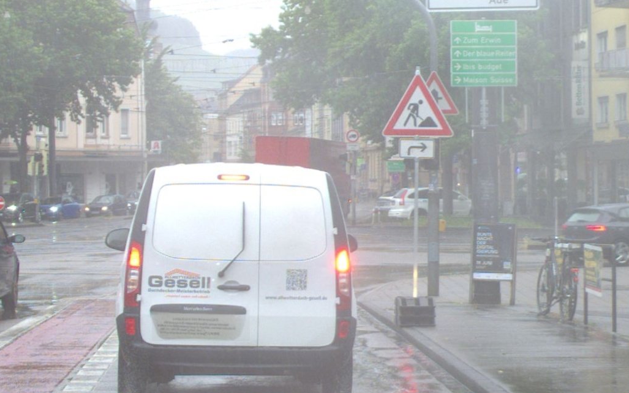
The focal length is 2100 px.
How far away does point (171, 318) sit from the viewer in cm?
1482

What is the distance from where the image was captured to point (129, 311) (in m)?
14.9

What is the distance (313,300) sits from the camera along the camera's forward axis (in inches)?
585

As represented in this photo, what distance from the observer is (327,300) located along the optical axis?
48.9ft

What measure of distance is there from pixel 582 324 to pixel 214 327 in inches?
708

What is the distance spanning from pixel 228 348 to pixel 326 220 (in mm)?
1136

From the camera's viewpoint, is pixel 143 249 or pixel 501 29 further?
pixel 501 29

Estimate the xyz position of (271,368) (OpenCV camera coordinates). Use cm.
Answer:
(-30, 119, 1469)

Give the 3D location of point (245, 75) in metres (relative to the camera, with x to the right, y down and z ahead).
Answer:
(-1.07, -1.85, 32.47)

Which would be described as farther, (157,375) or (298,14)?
(298,14)

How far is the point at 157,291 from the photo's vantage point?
14.8m

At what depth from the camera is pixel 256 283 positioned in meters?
14.8

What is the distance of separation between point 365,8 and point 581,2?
131 inches

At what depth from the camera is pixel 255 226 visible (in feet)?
48.8

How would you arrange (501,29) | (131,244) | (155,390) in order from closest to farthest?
1. (155,390)
2. (131,244)
3. (501,29)

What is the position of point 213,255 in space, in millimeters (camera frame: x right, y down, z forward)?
(-711, 412, 14842)

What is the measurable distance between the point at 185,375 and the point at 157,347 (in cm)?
28

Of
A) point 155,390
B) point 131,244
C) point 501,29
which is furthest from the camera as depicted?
point 501,29

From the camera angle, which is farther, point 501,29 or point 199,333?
point 501,29

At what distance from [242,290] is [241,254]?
247mm

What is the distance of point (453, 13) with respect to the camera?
32377mm

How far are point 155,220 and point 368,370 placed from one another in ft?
6.03

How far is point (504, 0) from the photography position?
106ft
